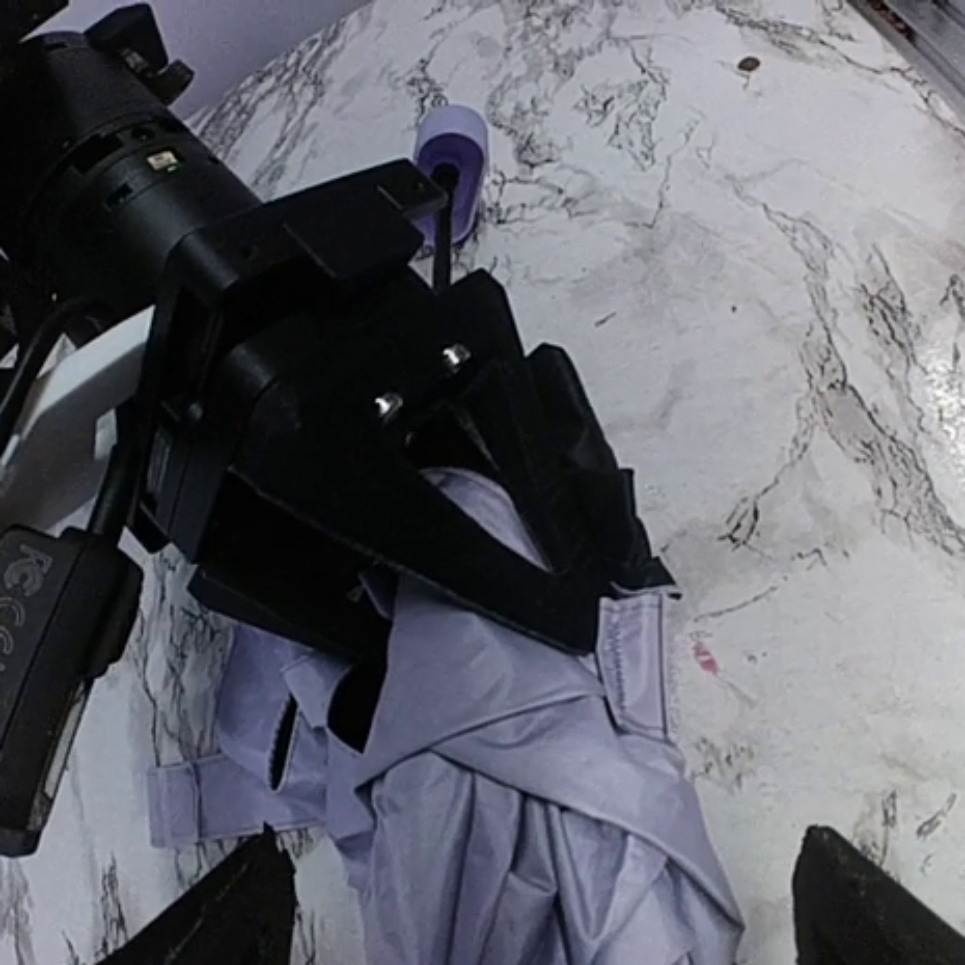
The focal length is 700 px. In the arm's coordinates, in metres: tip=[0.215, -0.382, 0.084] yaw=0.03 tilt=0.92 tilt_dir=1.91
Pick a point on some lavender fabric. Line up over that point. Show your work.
Lavender fabric: pixel (513, 820)
Spot straight below the gripper: (575, 869)
Error right in the picture ≈ -0.010 m
Error up in the picture ≈ 0.008 m
Picture right, in the arm's axes = (cos(yaw), sin(yaw)) = (cos(0.03), sin(0.03)) = (1.000, 0.030)
Picture up, in the arm's axes = (-sin(yaw), cos(yaw)) = (-0.030, 1.000)
Move = error right × picture right + error up × picture up = -0.010 × (1.000, 0.030) + 0.008 × (-0.030, 1.000) = (-0.010, 0.008) m
Target = tip + move = (0.215, -0.382) + (-0.010, 0.008) = (0.205, -0.374) m
Length of the move = √((-0.010)² + 0.008²) = 0.013 m
Lined up before the move (within 0.02 m)? 0.013 < 0.02, so yes
